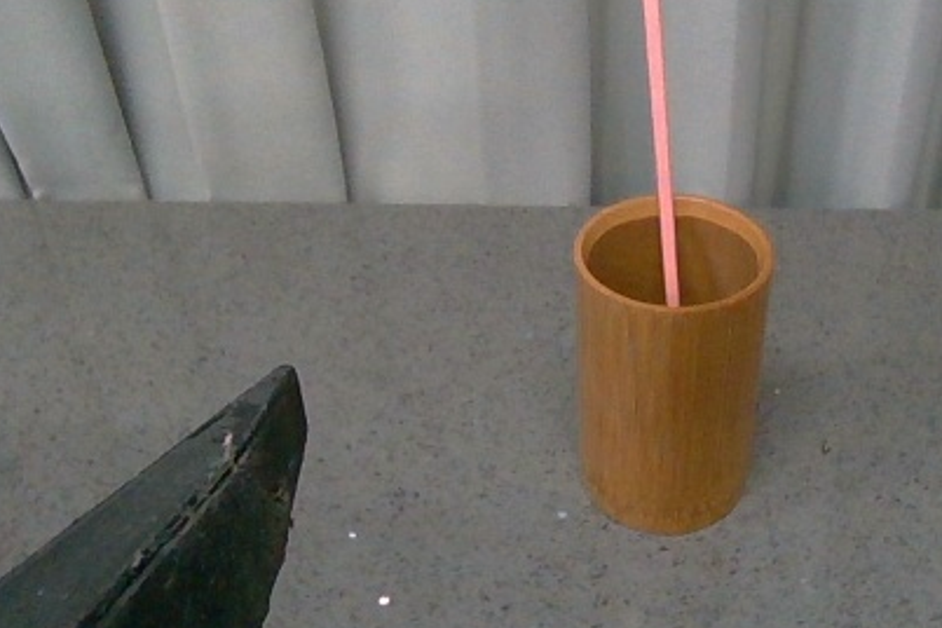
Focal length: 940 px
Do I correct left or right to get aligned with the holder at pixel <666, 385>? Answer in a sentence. Relative to the gripper, the holder at pixel <666, 385> is on the right.
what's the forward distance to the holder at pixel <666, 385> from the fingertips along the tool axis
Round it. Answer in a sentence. The gripper's remaining advance to be level with the holder at pixel <666, 385> is 8 inches.
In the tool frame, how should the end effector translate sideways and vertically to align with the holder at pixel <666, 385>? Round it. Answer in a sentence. The in-plane displacement from the gripper axis to the holder at pixel <666, 385> amounts to 1 inch right and 7 inches down.
